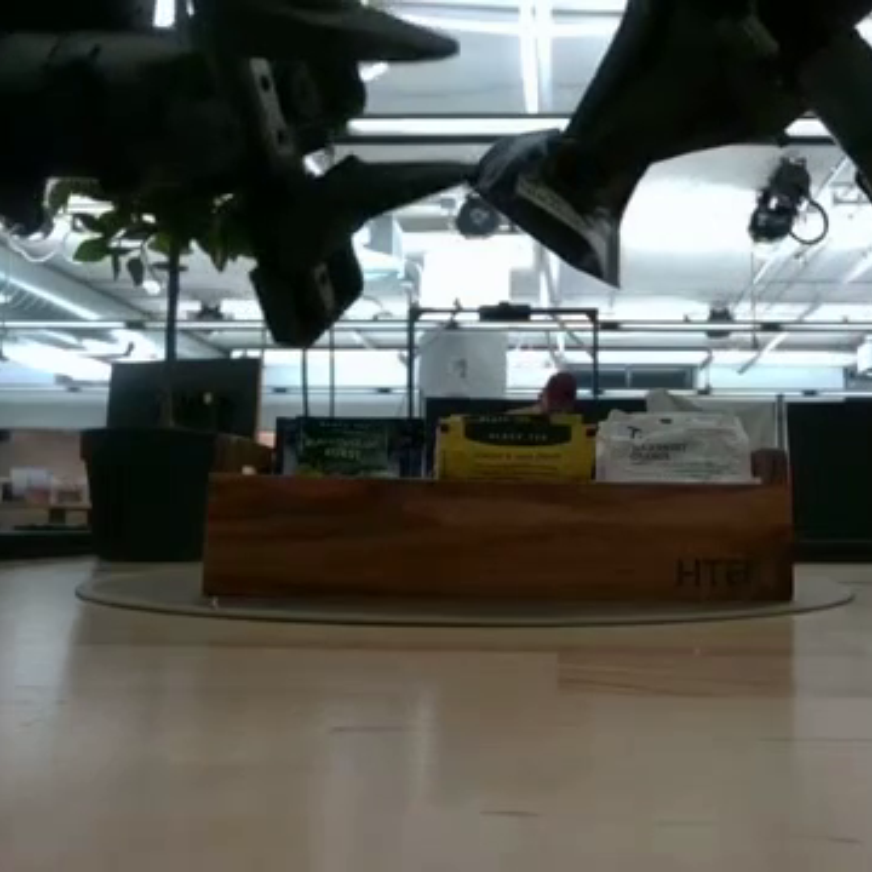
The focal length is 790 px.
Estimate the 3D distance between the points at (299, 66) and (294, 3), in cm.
6.3
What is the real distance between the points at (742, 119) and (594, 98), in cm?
5.2
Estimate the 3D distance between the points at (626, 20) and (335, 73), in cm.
14.5
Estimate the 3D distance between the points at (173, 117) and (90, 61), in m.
0.042
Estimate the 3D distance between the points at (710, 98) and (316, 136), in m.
0.186
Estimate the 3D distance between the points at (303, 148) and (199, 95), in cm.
7.1
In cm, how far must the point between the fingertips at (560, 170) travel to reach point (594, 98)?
2.9
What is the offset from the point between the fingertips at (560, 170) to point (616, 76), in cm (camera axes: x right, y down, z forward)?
1.9, -2.6, -2.2
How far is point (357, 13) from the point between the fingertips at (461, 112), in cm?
4.5
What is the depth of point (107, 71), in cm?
28.3
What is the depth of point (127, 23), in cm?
34.0
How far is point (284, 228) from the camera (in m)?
0.294
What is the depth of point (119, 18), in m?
0.334
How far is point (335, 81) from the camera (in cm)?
35.1
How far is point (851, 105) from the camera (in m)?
0.203
